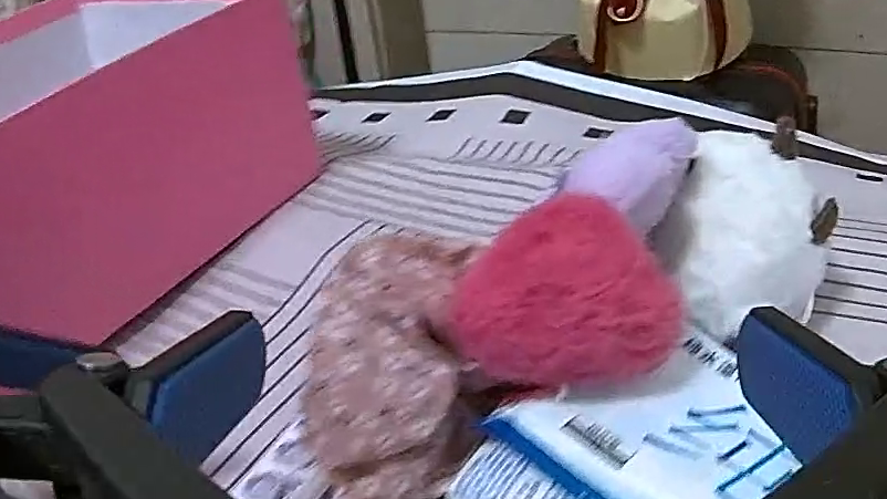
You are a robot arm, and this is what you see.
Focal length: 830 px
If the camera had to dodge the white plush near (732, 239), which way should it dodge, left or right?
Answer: Left.
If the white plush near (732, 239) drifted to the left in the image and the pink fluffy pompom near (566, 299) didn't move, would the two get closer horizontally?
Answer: Yes.
